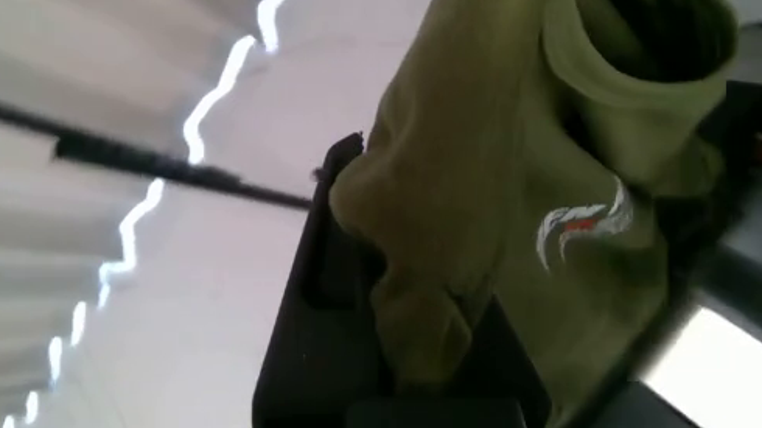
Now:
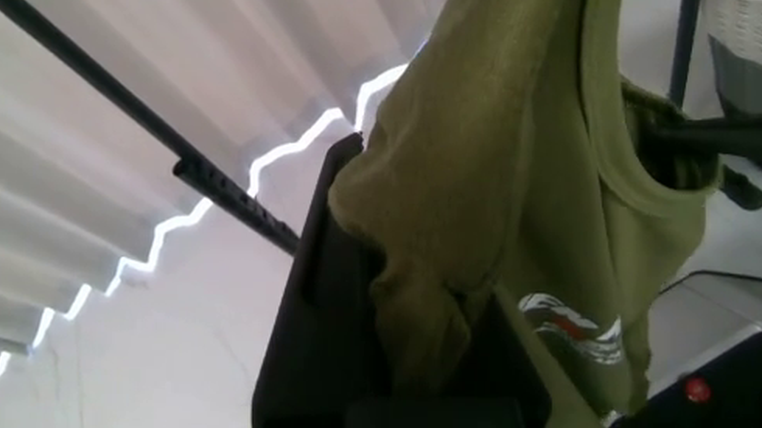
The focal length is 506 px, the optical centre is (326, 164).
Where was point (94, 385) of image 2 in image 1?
[124, 390]
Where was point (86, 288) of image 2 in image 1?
[80, 306]
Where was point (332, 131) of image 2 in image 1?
[250, 64]
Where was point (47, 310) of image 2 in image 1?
[54, 340]
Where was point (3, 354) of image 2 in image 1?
[30, 395]
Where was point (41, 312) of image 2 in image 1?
[47, 345]
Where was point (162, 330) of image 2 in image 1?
[166, 316]
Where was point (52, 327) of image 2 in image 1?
[64, 354]
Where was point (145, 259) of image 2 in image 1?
[121, 256]
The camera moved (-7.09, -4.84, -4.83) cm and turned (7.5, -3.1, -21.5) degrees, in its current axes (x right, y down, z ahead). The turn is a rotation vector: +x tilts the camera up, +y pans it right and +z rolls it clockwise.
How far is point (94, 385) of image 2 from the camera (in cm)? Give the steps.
In image 1: (124, 390)
Lens distortion: small
With the camera's turn undone = (124, 390) rotated by (-7.5, 3.1, 21.5) degrees = (61, 376)
Shift in x = 61 − 94 = -33 px
Pixels from centre = 61 − 326 = -265 px
Depth = (focal length × move right − pixels from centre × move ahead) / shift = (506 × (-7.09) − (-265) × (-4.83)) / (-33) = (-3587.54 − 1279.95) / (-33) = -4867.49 / (-33) = 147.5 cm
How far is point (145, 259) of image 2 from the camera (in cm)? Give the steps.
In image 1: (121, 256)
Lens distortion: small
With the camera's turn undone = (121, 256) rotated by (-7.5, 3.1, 21.5) degrees = (116, 244)
Shift in x = 116 − 145 = -29 px
Pixels from centre = 116 − 326 = -210 px
Depth = (focal length × move right − pixels from centre × move ahead) / shift = (506 × (-7.09) − (-210) × (-4.83)) / (-29) = (-3587.54 − 1014.3) / (-29) = -4601.84 / (-29) = 158.7 cm
